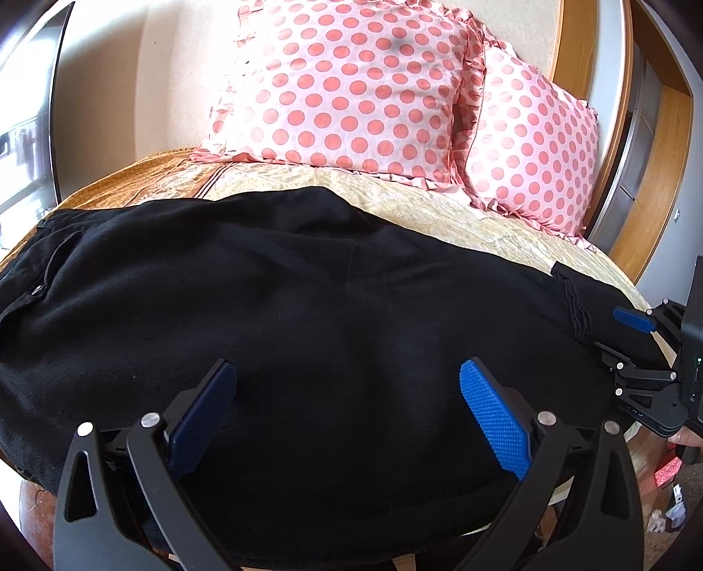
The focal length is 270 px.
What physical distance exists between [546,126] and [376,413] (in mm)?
624

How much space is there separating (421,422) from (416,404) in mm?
10

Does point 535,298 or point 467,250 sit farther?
point 467,250

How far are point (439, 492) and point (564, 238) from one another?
0.668 metres

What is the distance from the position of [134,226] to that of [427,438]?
0.730ft

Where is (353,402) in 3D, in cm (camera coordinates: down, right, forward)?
(5.4, 0.1, 11.8)

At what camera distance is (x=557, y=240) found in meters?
0.475

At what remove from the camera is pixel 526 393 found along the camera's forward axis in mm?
136

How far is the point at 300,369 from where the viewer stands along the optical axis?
12.7 centimetres

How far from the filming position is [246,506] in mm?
73

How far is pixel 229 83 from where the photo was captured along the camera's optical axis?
0.397 metres

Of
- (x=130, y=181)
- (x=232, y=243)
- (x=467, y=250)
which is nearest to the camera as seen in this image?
(x=232, y=243)

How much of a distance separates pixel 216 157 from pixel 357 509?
51.8 centimetres

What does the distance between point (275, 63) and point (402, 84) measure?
0.227m

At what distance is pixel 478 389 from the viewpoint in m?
0.095

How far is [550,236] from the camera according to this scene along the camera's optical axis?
1.564 feet

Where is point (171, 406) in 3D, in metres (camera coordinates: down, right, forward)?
(0.041, -0.061, 0.071)

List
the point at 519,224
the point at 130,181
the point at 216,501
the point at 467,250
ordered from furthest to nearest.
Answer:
the point at 519,224
the point at 130,181
the point at 467,250
the point at 216,501

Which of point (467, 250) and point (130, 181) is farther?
point (130, 181)

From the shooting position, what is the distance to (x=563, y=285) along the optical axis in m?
0.249

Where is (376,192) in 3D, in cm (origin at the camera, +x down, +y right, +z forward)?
(-13.8, 3.7, 38.7)

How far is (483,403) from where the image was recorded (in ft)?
0.290

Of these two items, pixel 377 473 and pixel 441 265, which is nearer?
pixel 377 473
